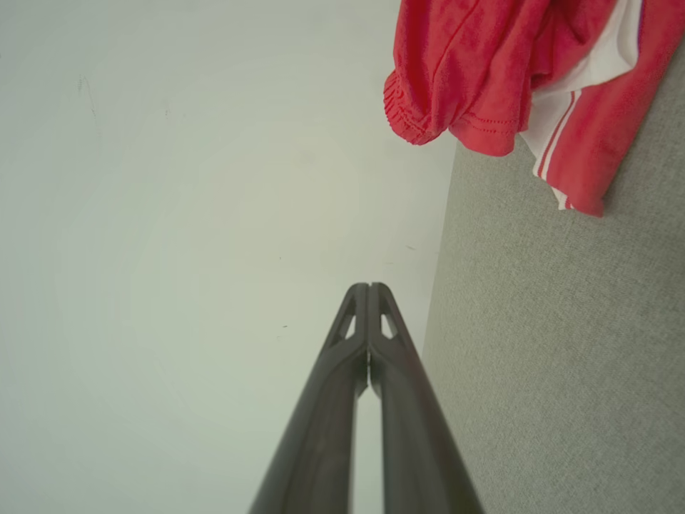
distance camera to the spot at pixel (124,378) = 784 mm
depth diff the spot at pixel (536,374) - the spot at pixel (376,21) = -261 mm
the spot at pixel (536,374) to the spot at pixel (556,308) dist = 44 mm
